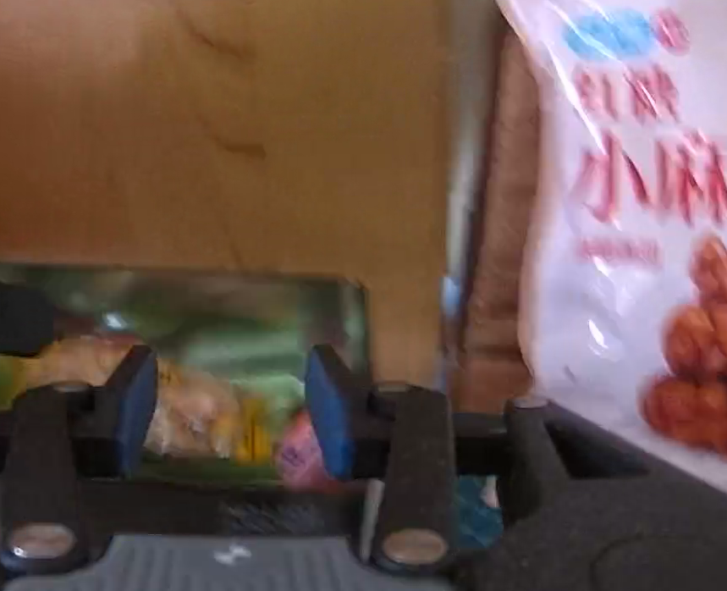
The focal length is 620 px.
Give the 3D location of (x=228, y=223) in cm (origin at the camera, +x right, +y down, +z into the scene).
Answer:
(-7.9, -4.2, 36.3)

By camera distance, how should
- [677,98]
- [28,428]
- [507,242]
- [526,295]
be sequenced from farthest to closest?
[507,242] → [526,295] → [677,98] → [28,428]

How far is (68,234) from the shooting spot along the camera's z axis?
370 mm

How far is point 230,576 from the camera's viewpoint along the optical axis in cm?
5.5

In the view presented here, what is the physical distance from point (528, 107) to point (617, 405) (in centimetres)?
14.4

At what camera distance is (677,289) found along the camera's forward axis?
8.99 inches

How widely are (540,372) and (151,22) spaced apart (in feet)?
0.844

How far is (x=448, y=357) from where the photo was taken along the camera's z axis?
0.363 m

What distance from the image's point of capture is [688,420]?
0.762ft

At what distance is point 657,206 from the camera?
0.230m

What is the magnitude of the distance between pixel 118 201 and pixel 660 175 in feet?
0.976

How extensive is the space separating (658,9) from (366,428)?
233 millimetres

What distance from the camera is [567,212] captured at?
24.9 centimetres

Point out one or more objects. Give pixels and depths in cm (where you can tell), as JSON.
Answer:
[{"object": "peanut pack", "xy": [201, 413]}, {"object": "large pink snack bag", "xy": [709, 218], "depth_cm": 22.3}]

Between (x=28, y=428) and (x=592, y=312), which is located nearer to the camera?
(x=28, y=428)

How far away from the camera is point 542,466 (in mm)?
78

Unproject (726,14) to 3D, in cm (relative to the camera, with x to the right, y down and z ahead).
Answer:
(17.5, -11.7, 23.6)

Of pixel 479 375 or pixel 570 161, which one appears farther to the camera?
pixel 479 375
